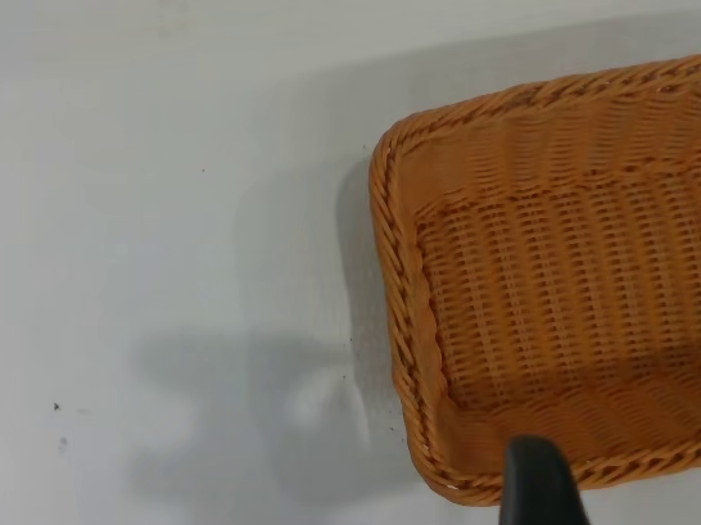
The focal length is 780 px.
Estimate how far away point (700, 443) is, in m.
0.407
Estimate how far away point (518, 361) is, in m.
0.472
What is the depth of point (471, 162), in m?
0.448
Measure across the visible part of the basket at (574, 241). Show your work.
True span ≈ 21.0 cm
Opposite edges: (565, 77), (616, 482)
Span in the image = √((616 − 565)² + (482 − 77)²) = 408 px
